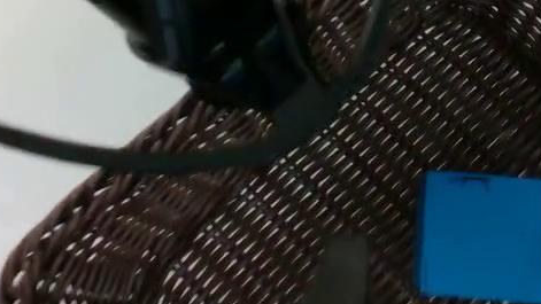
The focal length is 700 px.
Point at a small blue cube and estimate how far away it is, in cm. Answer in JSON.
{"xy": [484, 246], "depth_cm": 33.2}
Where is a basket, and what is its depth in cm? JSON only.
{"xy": [532, 64], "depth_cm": 41.7}
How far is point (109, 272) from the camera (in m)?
0.356
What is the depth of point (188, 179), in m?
0.364
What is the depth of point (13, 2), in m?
0.466
